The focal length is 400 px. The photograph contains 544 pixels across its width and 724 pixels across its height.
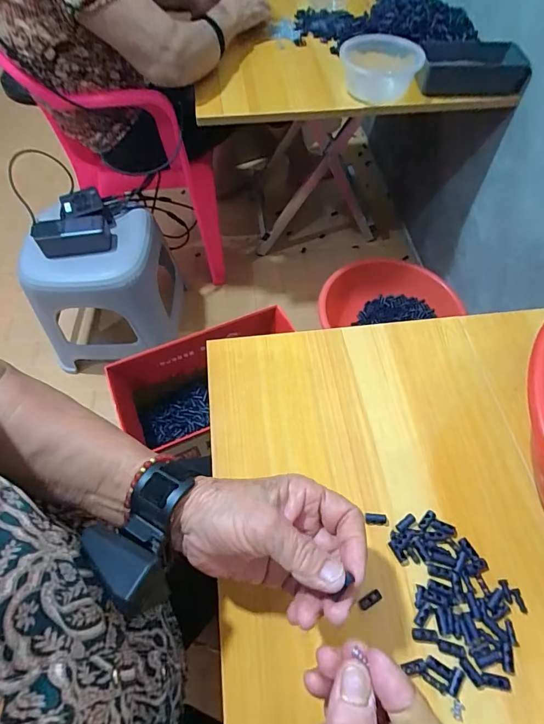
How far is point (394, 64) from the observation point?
2.569ft

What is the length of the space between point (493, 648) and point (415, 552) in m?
0.083

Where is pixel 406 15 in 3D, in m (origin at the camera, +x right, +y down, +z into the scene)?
(0.280, -0.724, 0.834)

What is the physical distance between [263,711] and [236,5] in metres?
1.052

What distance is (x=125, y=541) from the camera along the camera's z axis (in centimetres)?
26.9

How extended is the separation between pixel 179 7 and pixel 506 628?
4.068 feet

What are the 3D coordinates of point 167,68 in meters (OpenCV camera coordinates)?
(-0.174, -0.490, 0.667)

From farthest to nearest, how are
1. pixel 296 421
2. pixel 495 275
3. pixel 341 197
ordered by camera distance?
1. pixel 341 197
2. pixel 495 275
3. pixel 296 421

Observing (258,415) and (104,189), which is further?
(104,189)

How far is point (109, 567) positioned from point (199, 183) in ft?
2.946

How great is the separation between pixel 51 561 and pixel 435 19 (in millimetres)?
1121

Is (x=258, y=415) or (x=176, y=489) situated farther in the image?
(x=258, y=415)

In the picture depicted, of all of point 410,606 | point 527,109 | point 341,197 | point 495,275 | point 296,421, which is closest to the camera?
point 410,606

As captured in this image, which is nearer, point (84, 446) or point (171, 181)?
point (84, 446)

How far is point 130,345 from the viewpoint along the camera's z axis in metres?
0.936

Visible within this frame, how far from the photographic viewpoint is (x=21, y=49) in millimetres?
650

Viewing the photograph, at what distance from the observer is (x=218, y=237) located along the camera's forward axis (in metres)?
1.086

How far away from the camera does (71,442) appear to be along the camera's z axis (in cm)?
29.6

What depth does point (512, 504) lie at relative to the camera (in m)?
0.369

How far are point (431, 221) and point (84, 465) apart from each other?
1.176m

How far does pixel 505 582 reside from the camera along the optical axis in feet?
1.094

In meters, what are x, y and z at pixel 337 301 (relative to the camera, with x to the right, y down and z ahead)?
(0.184, -0.170, 1.126)

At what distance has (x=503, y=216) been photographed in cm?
85.4
